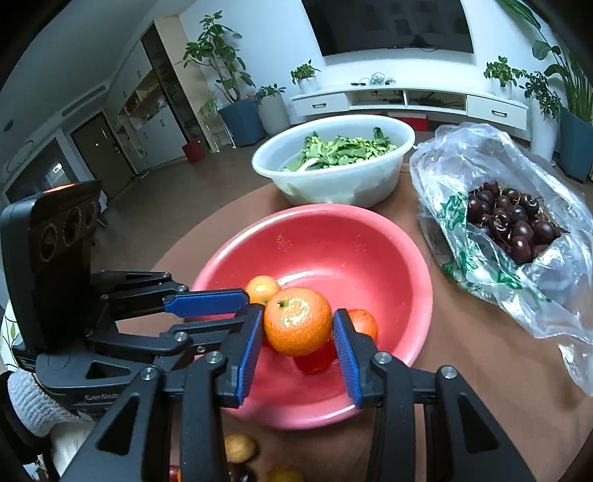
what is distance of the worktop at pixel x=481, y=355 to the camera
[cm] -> 11.5 centimeters.
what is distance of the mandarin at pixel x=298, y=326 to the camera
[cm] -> 11.1 centimeters.
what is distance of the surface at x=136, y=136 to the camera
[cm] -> 298.6 centimeters.
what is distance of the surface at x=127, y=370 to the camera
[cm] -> 7.3 centimeters.
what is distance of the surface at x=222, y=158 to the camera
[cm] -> 228.8 centimeters.
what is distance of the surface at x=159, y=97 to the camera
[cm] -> 211.7 centimeters.
